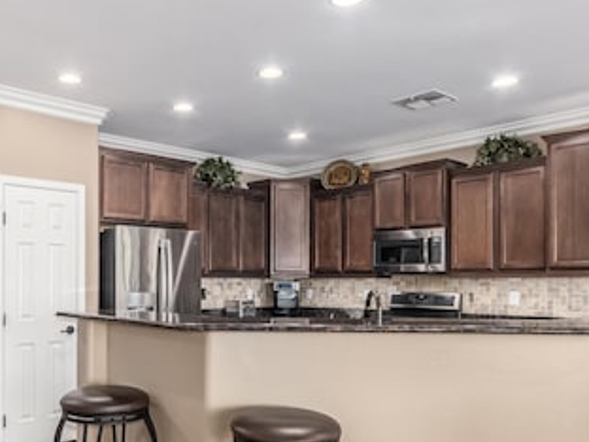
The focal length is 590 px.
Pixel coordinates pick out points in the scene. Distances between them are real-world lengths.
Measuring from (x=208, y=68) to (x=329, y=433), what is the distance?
2.65m

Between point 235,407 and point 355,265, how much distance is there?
12.6 ft

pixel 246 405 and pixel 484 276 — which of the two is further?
pixel 484 276

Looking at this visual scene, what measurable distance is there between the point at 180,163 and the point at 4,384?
2.62 meters

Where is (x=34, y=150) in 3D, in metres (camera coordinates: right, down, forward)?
(-1.99, -0.55, 4.33)

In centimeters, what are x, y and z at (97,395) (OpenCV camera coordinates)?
(-93, 83, 261)

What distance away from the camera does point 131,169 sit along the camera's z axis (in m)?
5.19

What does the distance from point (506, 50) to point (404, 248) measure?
234cm

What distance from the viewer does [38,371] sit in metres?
4.21

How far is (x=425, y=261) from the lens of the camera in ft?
18.9

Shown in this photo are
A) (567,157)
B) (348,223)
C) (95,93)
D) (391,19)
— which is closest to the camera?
(391,19)

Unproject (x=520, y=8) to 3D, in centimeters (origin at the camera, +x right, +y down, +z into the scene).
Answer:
(111, -106, 342)

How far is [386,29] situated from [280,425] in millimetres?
2331

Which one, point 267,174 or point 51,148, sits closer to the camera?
point 51,148

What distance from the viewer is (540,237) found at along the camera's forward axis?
5210mm

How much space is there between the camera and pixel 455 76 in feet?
14.5

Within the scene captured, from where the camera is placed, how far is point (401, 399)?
2641mm

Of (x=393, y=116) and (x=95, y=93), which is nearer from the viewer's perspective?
(x=95, y=93)

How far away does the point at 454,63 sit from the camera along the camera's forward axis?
415 cm

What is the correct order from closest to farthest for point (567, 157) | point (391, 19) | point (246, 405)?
point (246, 405) → point (391, 19) → point (567, 157)

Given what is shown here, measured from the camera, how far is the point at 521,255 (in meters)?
5.30

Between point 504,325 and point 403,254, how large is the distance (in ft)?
10.8

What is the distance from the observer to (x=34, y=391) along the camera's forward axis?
13.7 feet
